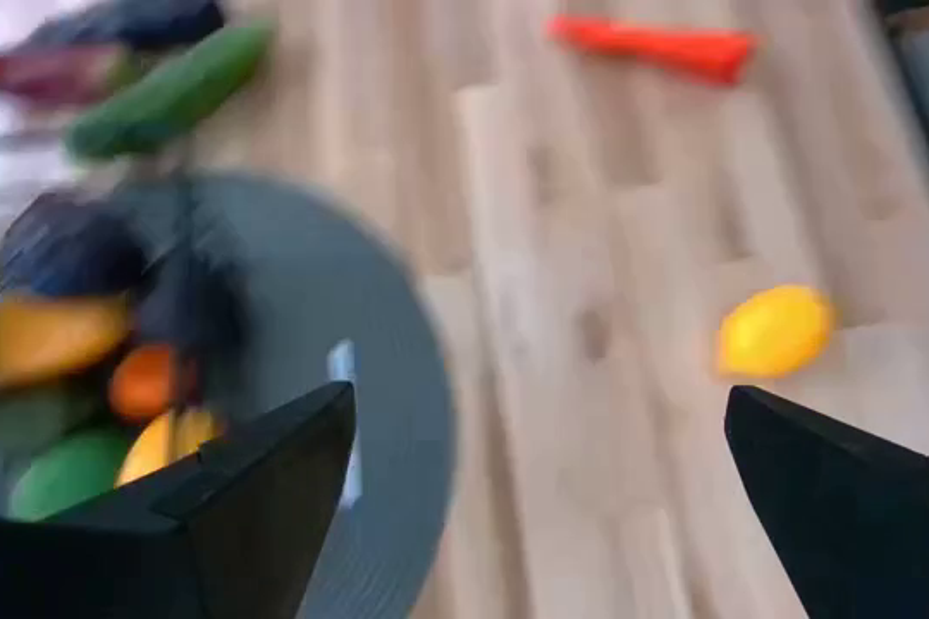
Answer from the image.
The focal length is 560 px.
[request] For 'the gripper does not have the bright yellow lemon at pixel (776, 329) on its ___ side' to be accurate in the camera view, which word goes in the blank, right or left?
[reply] Left
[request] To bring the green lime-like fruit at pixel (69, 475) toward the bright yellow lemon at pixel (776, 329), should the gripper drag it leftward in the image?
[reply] No
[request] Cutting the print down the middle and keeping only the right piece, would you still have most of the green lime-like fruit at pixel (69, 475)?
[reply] No
